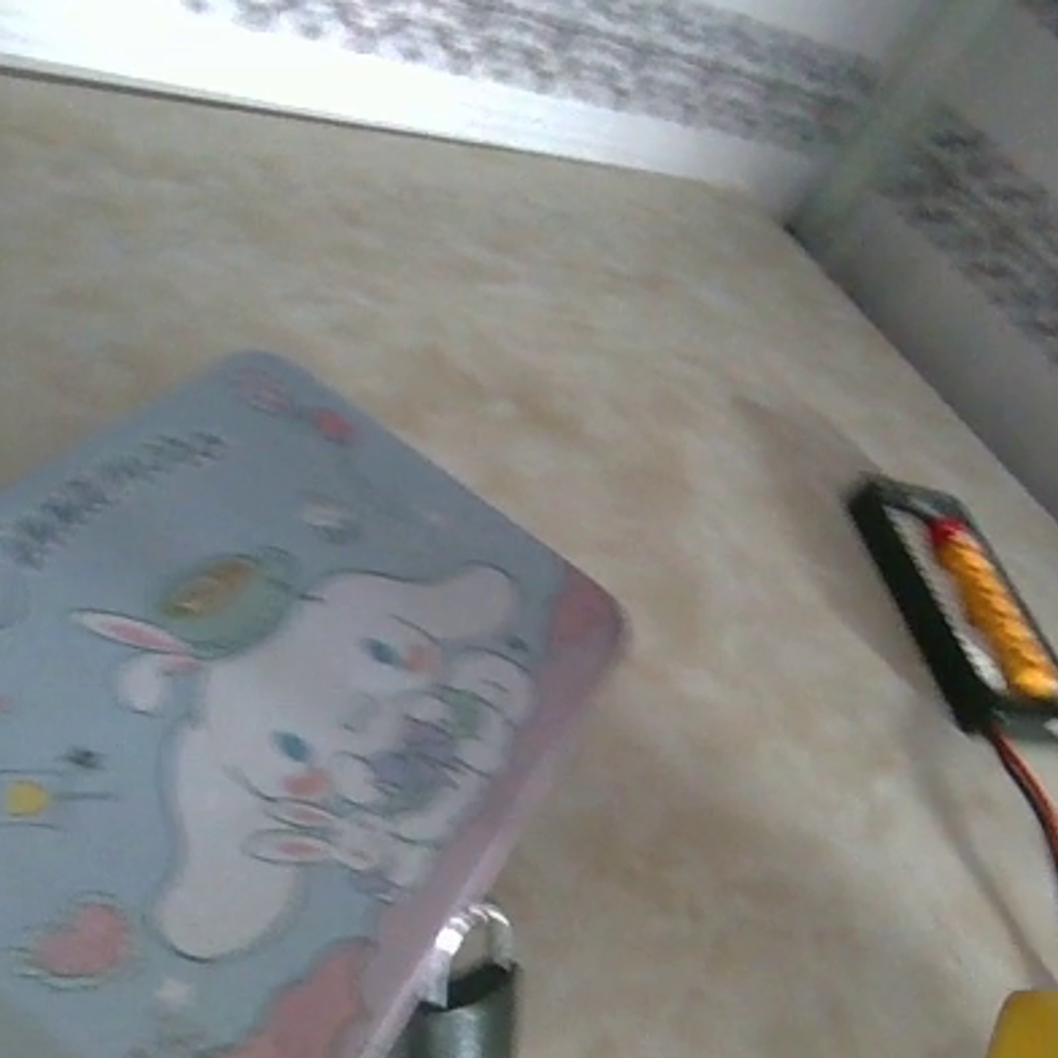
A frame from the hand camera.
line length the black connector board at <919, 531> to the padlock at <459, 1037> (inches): 14.4
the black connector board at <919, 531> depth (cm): 50.1
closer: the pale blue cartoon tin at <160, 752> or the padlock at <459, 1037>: pale blue cartoon tin
